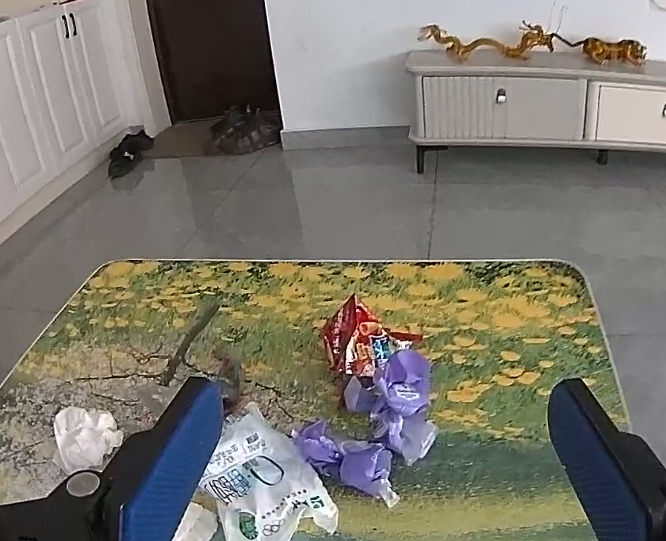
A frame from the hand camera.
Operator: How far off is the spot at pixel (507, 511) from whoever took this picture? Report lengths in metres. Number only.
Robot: 0.269
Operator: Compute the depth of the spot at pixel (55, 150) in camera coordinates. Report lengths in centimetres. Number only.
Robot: 208.6
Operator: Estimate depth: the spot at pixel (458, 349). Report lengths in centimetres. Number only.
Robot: 39.9
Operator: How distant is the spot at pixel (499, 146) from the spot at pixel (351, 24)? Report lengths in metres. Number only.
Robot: 0.761
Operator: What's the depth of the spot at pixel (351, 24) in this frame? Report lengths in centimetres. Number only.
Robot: 175.0
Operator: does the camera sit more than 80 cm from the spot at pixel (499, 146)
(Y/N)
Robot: Y
